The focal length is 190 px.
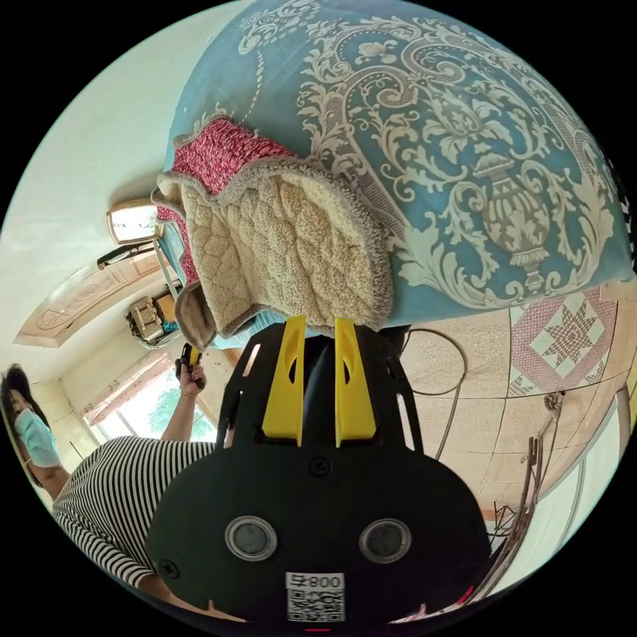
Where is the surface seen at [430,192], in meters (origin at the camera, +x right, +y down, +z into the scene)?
(0.097, -0.118, 0.124)

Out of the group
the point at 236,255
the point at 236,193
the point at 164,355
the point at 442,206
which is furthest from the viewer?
the point at 164,355

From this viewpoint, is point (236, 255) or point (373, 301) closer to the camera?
point (373, 301)

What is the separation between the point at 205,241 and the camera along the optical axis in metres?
0.32

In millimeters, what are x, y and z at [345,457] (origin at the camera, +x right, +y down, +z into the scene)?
(7, 39, 47)

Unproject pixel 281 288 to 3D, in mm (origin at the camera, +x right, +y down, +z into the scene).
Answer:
(-64, -57, 284)

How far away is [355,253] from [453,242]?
10.3cm

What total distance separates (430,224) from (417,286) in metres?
0.07

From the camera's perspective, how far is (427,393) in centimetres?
87.3

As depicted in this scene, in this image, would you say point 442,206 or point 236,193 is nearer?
point 442,206

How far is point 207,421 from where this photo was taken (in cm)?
274.6

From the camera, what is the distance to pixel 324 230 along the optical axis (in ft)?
0.66

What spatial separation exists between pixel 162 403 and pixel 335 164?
3.56 m

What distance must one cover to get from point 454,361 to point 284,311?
0.77m

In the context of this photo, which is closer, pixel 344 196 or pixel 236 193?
pixel 344 196

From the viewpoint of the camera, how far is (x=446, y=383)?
76.3 centimetres

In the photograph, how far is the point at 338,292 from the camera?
23.1 cm

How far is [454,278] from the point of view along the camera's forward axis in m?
0.15

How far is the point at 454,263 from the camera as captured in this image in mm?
143

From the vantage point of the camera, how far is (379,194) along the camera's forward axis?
15.6cm

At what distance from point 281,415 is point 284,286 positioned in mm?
236

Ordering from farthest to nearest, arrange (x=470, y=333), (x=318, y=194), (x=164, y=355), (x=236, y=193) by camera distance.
(x=164, y=355), (x=470, y=333), (x=236, y=193), (x=318, y=194)

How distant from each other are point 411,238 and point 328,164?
127 millimetres
